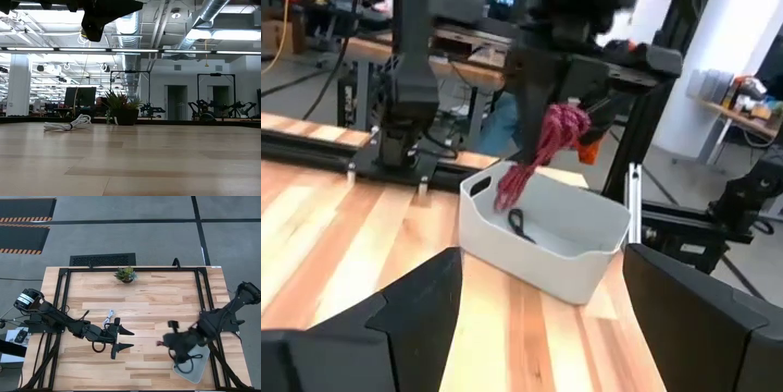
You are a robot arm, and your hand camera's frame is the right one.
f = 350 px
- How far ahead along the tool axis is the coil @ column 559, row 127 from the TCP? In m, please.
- 0.142 metres.
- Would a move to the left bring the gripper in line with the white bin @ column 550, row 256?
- No.
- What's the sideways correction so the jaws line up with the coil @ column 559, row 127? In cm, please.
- Right 2.2 centimetres.
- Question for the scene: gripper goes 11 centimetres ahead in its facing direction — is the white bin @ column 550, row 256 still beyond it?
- Yes.
